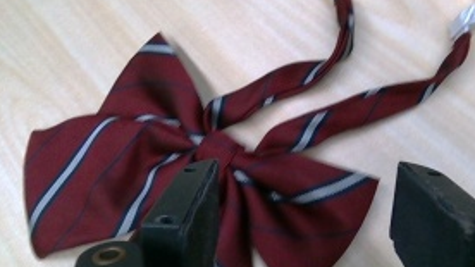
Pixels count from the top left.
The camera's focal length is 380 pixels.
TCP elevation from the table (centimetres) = 5
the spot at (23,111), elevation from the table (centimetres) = 0
